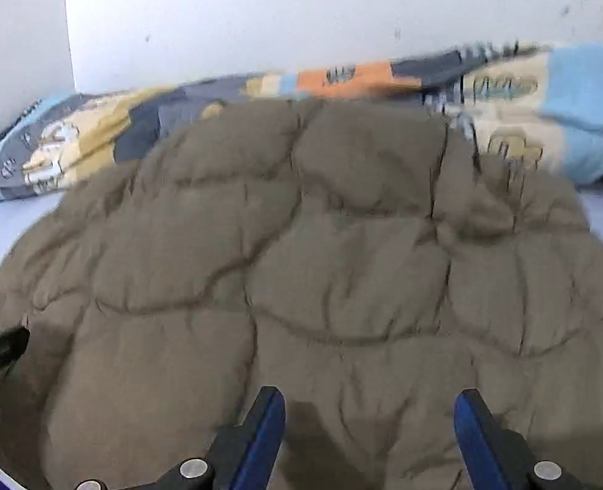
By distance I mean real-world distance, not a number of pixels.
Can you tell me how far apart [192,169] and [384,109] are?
0.131m

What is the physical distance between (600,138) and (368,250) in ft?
1.544

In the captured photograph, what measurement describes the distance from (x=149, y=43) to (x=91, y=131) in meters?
0.513

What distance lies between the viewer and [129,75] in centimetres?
104.9

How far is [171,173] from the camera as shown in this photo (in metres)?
0.239

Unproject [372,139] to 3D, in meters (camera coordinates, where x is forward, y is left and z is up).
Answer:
(0.229, -0.042, 0.067)

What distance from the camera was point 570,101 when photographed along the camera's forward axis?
0.417 metres

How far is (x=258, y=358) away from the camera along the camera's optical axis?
14.4 centimetres

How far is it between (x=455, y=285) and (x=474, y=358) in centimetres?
4.2

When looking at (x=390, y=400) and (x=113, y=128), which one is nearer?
(x=390, y=400)

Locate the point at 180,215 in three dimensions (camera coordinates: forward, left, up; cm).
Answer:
(20.1, 6.7, 1.7)

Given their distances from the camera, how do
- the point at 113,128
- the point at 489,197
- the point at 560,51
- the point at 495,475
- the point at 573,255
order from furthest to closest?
the point at 113,128
the point at 560,51
the point at 489,197
the point at 573,255
the point at 495,475

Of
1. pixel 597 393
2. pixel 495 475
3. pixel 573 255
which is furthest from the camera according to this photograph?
pixel 573 255

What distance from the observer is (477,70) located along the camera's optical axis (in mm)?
533

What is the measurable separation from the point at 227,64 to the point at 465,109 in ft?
2.385

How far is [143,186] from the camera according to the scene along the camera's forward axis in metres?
0.234

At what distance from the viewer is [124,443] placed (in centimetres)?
12.1

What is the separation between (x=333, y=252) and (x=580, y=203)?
210mm

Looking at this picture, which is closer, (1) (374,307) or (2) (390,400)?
(2) (390,400)

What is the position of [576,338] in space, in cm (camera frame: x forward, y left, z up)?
(14.1, -13.0, -4.2)

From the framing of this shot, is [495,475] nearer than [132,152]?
Yes

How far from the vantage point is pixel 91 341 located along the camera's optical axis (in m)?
0.154

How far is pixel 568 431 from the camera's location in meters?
0.108
